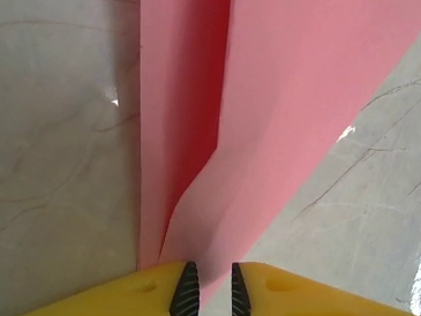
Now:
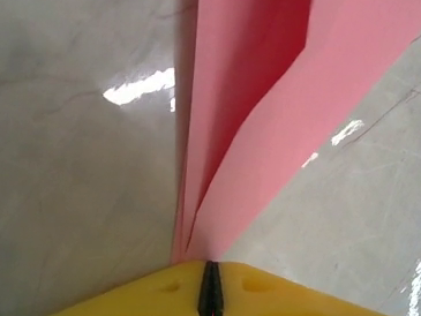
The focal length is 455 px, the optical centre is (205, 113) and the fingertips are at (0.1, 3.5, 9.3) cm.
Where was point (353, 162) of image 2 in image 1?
[313, 222]
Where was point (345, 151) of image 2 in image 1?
[304, 215]
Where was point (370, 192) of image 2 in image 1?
[334, 245]
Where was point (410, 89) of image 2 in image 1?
[366, 148]
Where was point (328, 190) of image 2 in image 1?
[289, 252]
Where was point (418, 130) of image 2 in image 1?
[379, 183]
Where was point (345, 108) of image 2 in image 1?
[299, 179]
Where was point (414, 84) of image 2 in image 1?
[371, 144]
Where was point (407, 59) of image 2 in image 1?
[361, 122]
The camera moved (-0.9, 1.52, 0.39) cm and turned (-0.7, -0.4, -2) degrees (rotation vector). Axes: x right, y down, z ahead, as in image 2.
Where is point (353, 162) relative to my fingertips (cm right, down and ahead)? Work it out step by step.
Same point in image 1: (313, 222)
Lens distortion: small
Corrected for the turn = (313, 222) rotated by (0.7, 0.4, 2) degrees = (312, 220)
Shift in y = 220 - 162 = 58 px
Pixels from centre = 220 - 113 = 107 px
Depth = (focal length × move down - pixels from centre × move ahead) / shift = (455 × 1.52 - 107 × 0.39) / 58 = (691.6 - 41.73) / 58 = 649.87 / 58 = 11.2 cm
Right of the camera = (x - centre x) × depth / focal length = (353 - 205) × 11.2 / 455 = 3.6 cm
Down from the camera = (y - centre y) × depth / focal length = (162 - 113) × 11.2 / 455 = 1.2 cm
From the fingertips = (right, down, depth) - fingertips = (3.6, 1.2, 11.2) - (0.1, 3.5, 9.3) = (3.5, -2.3, 1.9) cm
Is that point where the fingertips would close? no
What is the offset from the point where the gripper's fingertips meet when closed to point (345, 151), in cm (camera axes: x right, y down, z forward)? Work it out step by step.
Same point in image 1: (304, 215)
Lens distortion: small
Corrected for the turn = (304, 215) rotated by (0.7, 0.4, 2) degrees = (304, 213)
Shift in y = 213 - 151 = 62 px
Pixels from centre = 213 - 113 = 100 px
Depth = (focal length × move down - pixels from centre × move ahead) / shift = (455 × 1.52 - 100 × 0.39) / 62 = (691.6 - 39) / 62 = 652.6 / 62 = 10.5 cm
Right of the camera = (x - centre x) × depth / focal length = (345 - 205) × 10.5 / 455 = 3.2 cm
Down from the camera = (y - centre y) × depth / focal length = (151 - 113) × 10.5 / 455 = 0.9 cm
From the fingertips = (right, down, depth) - fingertips = (3.2, 0.9, 10.5) - (0.1, 3.5, 9.3) = (3.1, -2.6, 1.2) cm
Is that point where the fingertips would close? no
